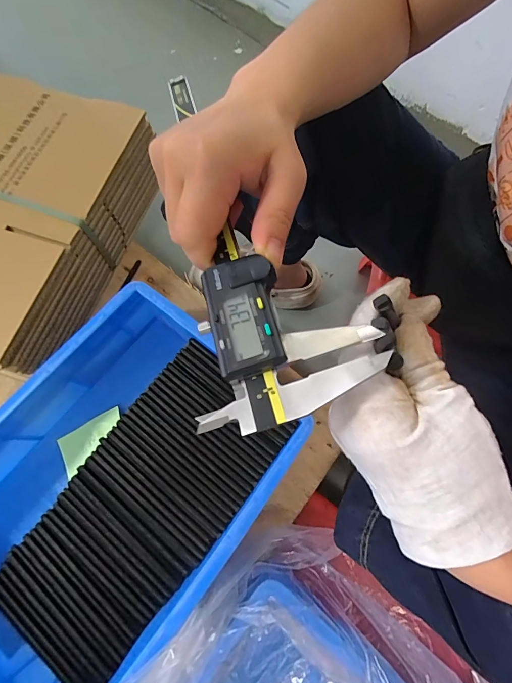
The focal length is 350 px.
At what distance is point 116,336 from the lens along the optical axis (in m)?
0.500

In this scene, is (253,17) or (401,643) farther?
(253,17)

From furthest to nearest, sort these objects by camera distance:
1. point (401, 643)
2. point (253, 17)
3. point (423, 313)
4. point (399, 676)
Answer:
point (253, 17), point (401, 643), point (399, 676), point (423, 313)

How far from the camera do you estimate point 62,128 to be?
52.3cm

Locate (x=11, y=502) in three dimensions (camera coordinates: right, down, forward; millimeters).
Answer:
(-331, 216, 503)

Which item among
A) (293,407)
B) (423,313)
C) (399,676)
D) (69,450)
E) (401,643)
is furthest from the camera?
(69,450)

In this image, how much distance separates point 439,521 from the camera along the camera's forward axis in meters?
0.149

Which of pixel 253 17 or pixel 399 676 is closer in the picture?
pixel 399 676

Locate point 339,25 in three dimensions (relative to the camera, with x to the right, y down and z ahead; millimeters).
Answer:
(59, -222, 225)

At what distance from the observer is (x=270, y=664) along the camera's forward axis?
475 mm

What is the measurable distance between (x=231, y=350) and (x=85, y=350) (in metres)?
0.380

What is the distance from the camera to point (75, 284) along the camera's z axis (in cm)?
50.4

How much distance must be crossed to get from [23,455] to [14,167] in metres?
0.410

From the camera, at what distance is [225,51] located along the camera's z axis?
3.154ft

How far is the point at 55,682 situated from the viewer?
0.410 metres

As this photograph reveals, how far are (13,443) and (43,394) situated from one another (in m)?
0.078

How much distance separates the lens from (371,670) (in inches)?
14.64

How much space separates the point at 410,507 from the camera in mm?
155

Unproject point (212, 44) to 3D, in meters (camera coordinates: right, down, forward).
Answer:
(-0.127, -0.875, 0.964)

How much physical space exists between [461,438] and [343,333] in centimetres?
6.3

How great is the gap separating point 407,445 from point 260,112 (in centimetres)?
17.8

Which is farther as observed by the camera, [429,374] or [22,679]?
[22,679]

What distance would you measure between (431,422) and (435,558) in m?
0.062
